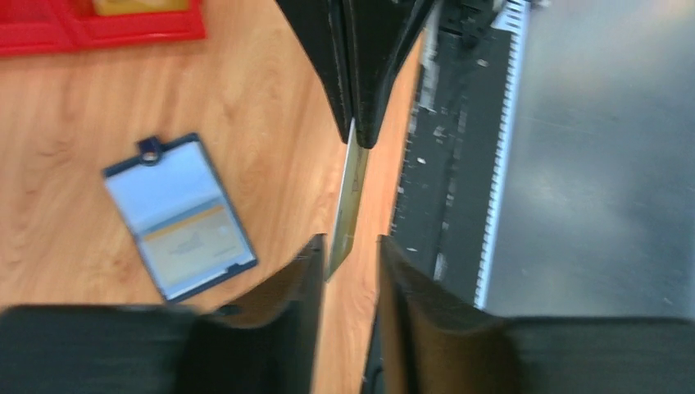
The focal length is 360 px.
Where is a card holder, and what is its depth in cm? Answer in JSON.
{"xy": [170, 197], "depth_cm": 36.3}
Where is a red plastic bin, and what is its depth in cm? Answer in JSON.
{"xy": [44, 25], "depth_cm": 32.3}
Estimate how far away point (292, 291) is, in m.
0.086
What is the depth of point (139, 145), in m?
0.356
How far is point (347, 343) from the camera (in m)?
0.400
